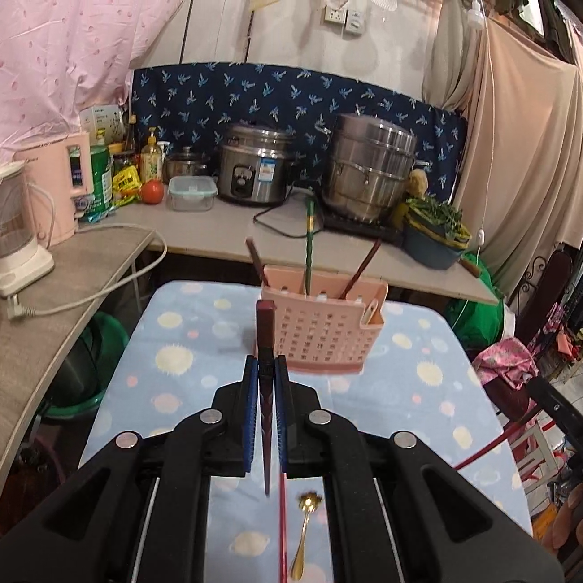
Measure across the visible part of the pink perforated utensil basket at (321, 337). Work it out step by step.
Actual size ≈ 15.9 cm
Edge pixels: (314, 373), (327, 272)
Size in pixels = sqrt((327 - 314)^2 + (373 - 272)^2) = 102 px
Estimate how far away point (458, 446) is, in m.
0.31
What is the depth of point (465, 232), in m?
0.70
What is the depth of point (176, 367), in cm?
39.6
